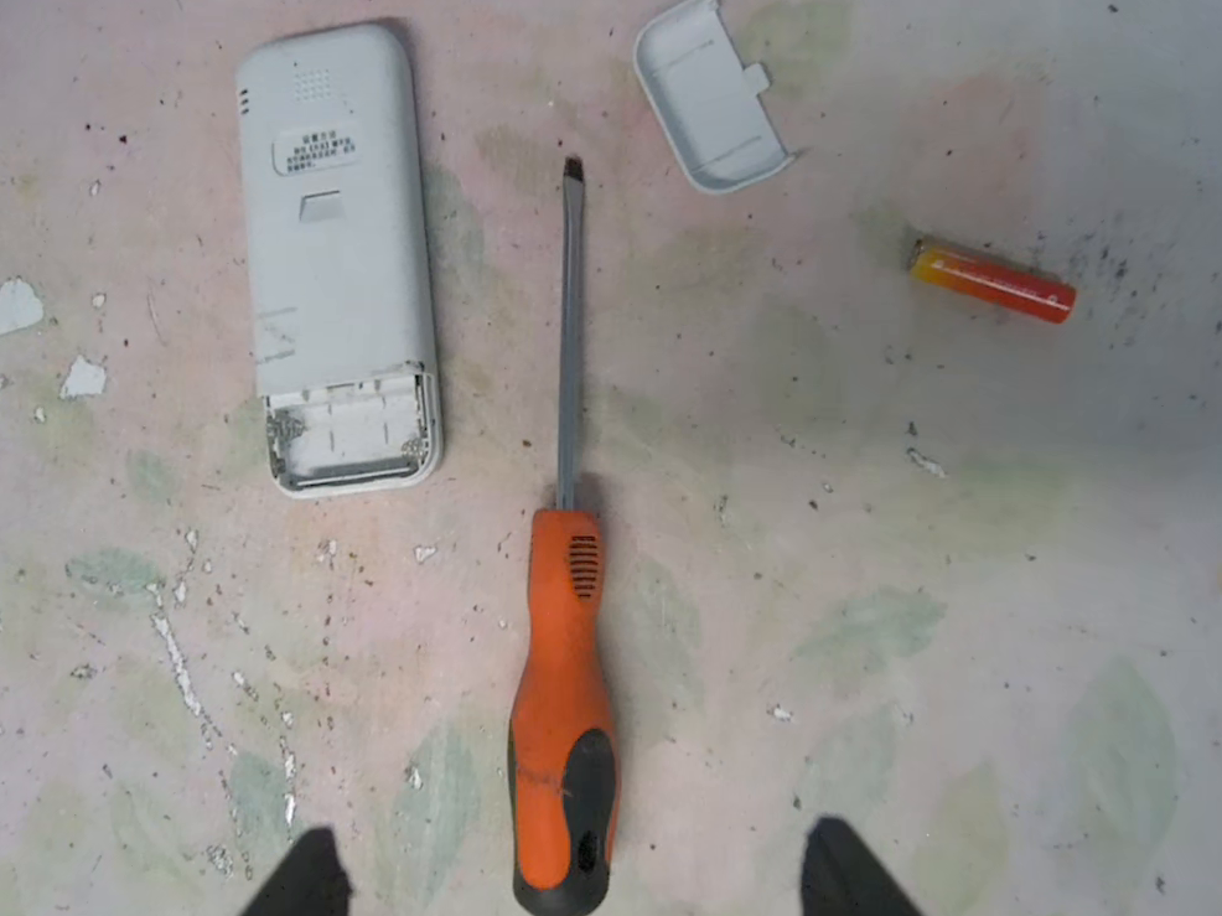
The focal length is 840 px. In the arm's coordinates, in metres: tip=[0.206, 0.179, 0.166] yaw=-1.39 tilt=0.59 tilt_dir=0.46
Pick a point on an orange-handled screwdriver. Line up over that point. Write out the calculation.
Orange-handled screwdriver: pixel (563, 641)
Where the gripper would land: (650, 627)
Error right in the picture ≈ -0.023 m
Error up in the picture ≈ -0.002 m
Picture right, in the arm's axes = (cos(yaw), sin(yaw)) = (cos(-1.39), sin(-1.39)) = (0.180, -0.984)
Picture up, in the arm's axes = (-sin(yaw), cos(yaw)) = (0.984, 0.180)
Move = error right × picture right + error up × picture up = -0.023 × (0.180, -0.984) + (-0.002) × (0.984, 0.180) = (-0.006, 0.022) m
New position = tip + move = (0.206, 0.179) + (-0.006, 0.022) = (0.200, 0.201) m
Length of the move = √((-0.006)² + 0.022²) = 0.023 m
Lined up already (within 0.02 m)? 0.023 ≥ 0.02, so no
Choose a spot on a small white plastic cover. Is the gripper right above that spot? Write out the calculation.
Small white plastic cover: pixel (712, 96)
Where the gripper would land: (650, 627)
Error right in the picture ≈ 0.021 m
Error up in the picture ≈ 0.150 m
Picture right, in the arm's axes = (cos(yaw), sin(yaw)) = (cos(-1.39), sin(-1.39)) = (0.180, -0.984)
Picture up, in the arm's axes = (-sin(yaw), cos(yaw)) = (0.984, 0.180)
Move = error right × picture right + error up × picture up = 0.021 × (0.180, -0.984) + 0.150 × (0.984, 0.180) = (0.151, 0.006) m
New position = tip + move = (0.206, 0.179) + (0.151, 0.006) = (0.357, 0.185) m
Length of the move = √(0.151² + 0.006²) = 0.151 m
Lined up (within 0.02 m)? 0.151 ≥ 0.02, so no
